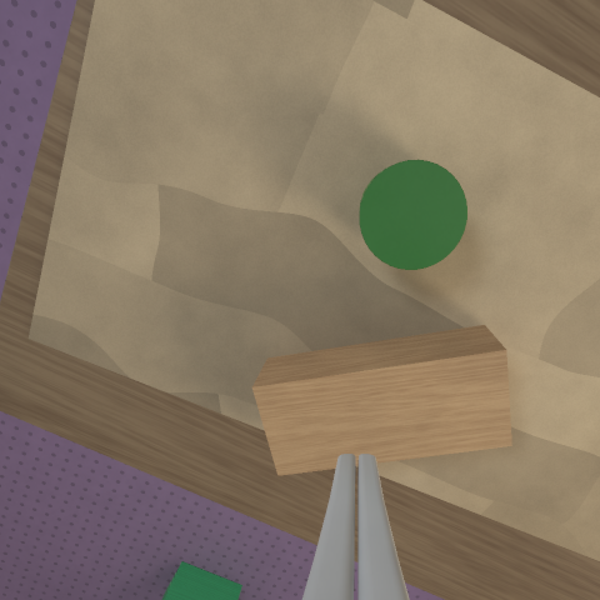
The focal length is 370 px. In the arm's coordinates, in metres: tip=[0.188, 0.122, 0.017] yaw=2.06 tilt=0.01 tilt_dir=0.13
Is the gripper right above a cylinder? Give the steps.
Cylinder: at (413, 214)
Going straight down, the gripper lands at: (358, 334)
Offset right in the image ≈ 0.021 m
Offset up in the image ≈ 0.066 m
Image right, in the arm's axes = (cos(yaw), sin(yaw)) = (cos(2.06), sin(2.06)) = (-0.470, 0.883)
Image up, in the arm's axes = (-sin(yaw), cos(yaw)) = (-0.883, -0.470)
Move = offset right × image right + offset up × image up = 0.021 × (-0.470, 0.883) + 0.066 × (-0.883, -0.470) = (-0.068, -0.012) m
Goal = tip + move = (0.188, 0.122) + (-0.068, -0.012) = (0.120, 0.110) m
Length of the move = √((-0.068)² + (-0.012)²) = 0.069 m
Lined up (within 0.02 m)? 0.069 ≥ 0.02, so no
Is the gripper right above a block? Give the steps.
Block: at (386, 400)
Going straight down, the gripper lands at: (358, 334)
Offset right in the image ≈ 0.014 m
Offset up in the image ≈ -0.021 m
Image right, in the arm's axes = (cos(yaw), sin(yaw)) = (cos(2.06), sin(2.06)) = (-0.470, 0.883)
Image up, in the arm's axes = (-sin(yaw), cos(yaw)) = (-0.883, -0.470)
Move = offset right × image right + offset up × image up = 0.014 × (-0.470, 0.883) + (-0.021) × (-0.883, -0.470) = (0.012, 0.022) m
Goal = tip + move = (0.188, 0.122) + (0.012, 0.022) = (0.200, 0.144) m
Length of the move = √(0.012² + 0.022²) = 0.025 m
Lined up (within 0.02 m)? 0.025 ≥ 0.02, so no
